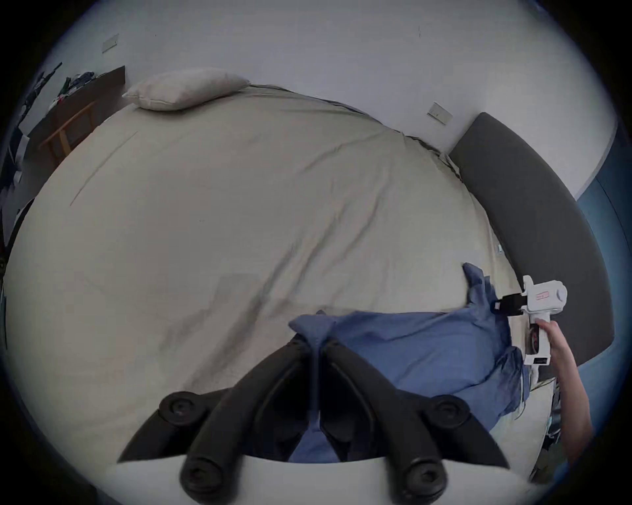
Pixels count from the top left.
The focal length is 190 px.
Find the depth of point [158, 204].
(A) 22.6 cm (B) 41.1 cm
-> A
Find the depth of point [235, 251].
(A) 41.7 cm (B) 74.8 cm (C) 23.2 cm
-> C
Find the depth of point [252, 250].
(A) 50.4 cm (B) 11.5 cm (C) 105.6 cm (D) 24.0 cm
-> D
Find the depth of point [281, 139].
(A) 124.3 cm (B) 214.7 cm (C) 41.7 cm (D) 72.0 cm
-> C
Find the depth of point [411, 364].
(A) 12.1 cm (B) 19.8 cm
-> B
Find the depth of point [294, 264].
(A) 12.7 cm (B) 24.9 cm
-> B
